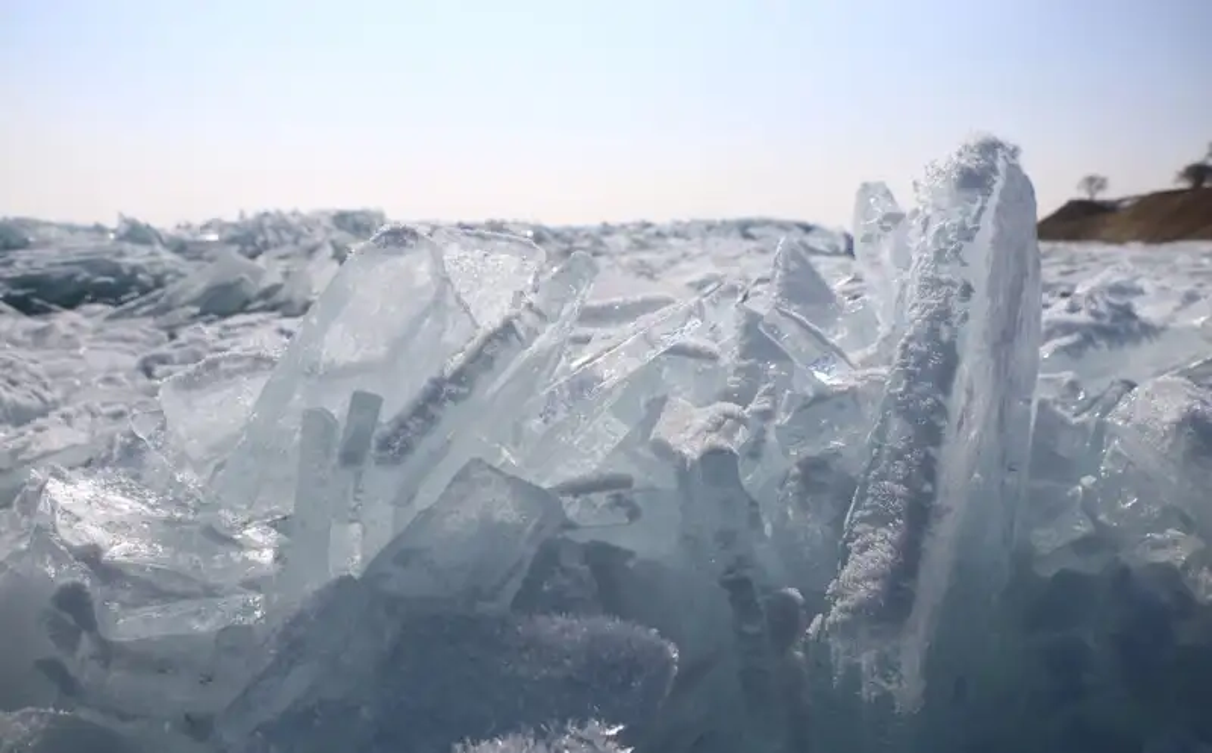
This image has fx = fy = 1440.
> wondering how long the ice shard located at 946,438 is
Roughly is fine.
Estimated 0.7 meters.
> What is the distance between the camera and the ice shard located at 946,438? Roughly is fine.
About 1.7 meters from the camera.
